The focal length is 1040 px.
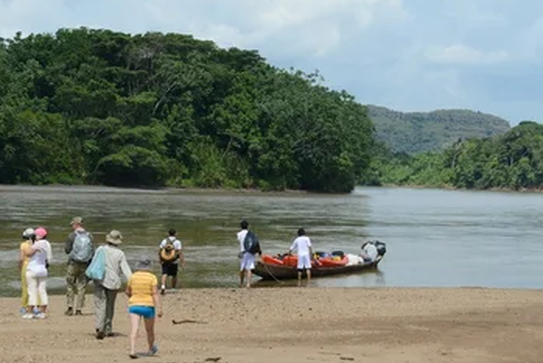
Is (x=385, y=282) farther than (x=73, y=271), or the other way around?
(x=385, y=282)

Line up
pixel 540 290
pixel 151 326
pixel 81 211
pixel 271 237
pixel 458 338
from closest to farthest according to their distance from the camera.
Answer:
pixel 151 326, pixel 458 338, pixel 540 290, pixel 271 237, pixel 81 211

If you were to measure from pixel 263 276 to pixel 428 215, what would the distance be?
48.8 m

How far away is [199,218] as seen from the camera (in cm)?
5883

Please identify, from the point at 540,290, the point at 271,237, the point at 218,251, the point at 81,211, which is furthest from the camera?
the point at 81,211

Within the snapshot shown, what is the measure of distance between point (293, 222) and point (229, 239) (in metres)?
16.9

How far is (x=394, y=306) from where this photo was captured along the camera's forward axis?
2310 centimetres

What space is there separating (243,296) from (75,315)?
542 centimetres

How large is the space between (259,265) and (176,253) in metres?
5.10

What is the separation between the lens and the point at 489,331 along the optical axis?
19.0m

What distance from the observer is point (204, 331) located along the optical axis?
1784 cm

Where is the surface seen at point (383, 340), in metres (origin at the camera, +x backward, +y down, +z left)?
(-17.11, 2.58, -1.82)

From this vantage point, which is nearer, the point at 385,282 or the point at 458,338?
the point at 458,338

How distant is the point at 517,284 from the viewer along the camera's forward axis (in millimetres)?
31887

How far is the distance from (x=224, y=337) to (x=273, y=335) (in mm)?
905

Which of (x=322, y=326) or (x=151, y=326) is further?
(x=322, y=326)

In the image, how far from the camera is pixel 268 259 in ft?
97.5

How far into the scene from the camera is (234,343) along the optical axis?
53.3ft

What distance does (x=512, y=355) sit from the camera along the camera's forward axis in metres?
16.3

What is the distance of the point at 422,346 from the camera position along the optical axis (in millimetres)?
16567

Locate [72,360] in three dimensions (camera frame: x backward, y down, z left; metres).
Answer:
(-13.45, 2.31, 2.57)

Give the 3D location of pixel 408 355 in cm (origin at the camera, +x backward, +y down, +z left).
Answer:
(-1546, 256, -201)

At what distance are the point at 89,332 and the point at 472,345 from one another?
6232 mm
